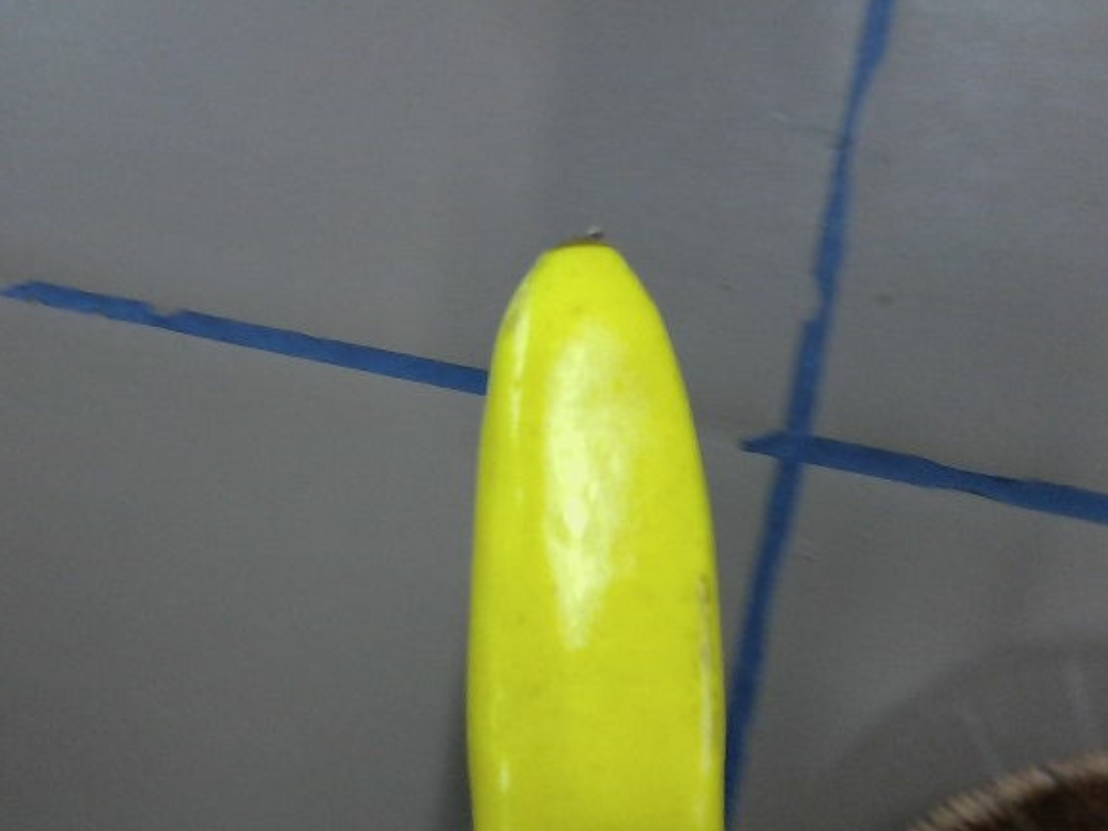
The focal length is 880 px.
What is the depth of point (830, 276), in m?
0.319
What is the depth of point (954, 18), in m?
0.315
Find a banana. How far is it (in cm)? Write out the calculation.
Position in the image: (596, 617)
Edges: (472, 571), (715, 571)
Size in the image = 715 − 472 = 243 px
True size ≈ 4.1 cm
Distance = focal length × true size ÷ size in the image = 880 × 4.1 ÷ 243 = 14.8 cm
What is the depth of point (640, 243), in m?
0.336
